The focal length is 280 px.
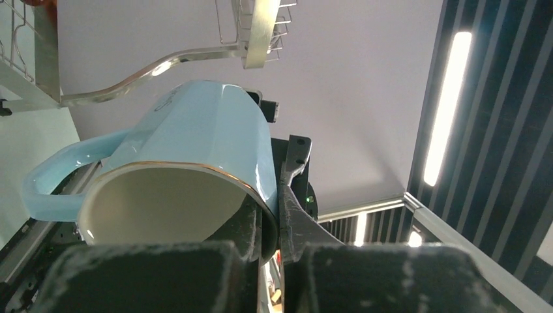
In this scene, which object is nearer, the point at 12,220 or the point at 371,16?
the point at 12,220

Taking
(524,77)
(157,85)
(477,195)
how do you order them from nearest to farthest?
(157,85), (524,77), (477,195)

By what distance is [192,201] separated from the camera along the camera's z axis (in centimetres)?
15.0

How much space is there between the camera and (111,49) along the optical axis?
23.35 inches

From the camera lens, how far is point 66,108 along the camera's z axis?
0.555m

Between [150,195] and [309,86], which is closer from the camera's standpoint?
[150,195]

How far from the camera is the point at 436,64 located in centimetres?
217.2

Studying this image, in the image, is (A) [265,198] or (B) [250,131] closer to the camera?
(A) [265,198]

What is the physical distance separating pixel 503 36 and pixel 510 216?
3.680 feet

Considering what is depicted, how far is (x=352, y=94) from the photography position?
805 millimetres

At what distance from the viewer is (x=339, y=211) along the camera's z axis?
946mm

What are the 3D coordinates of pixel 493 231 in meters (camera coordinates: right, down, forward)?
(1.491, 0.509, 1.921)

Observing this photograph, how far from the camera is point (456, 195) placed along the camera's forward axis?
85.32 inches

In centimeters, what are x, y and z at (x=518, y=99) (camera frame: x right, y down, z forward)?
(142.8, -34.5, 164.6)

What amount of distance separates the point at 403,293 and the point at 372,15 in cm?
83.0

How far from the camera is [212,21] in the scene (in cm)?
62.2

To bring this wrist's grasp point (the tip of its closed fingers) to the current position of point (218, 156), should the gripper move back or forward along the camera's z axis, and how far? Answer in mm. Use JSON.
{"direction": "back", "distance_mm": 42}

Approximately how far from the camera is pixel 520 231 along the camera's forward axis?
1.745 metres

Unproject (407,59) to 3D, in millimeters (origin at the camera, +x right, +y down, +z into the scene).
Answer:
(374, -284, 803)

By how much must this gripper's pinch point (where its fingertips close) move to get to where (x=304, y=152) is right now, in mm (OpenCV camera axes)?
(25, -22, 97)

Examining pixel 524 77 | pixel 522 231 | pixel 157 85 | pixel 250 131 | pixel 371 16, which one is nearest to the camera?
pixel 250 131

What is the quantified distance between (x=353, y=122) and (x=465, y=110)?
1610mm

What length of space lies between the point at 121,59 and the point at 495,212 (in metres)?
2.296

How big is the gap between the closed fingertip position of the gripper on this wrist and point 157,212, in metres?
0.061

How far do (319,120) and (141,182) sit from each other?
2.327 feet

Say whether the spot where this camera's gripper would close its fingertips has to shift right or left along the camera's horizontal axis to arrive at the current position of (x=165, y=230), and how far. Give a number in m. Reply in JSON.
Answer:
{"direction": "left", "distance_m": 0.055}

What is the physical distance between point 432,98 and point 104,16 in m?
2.333
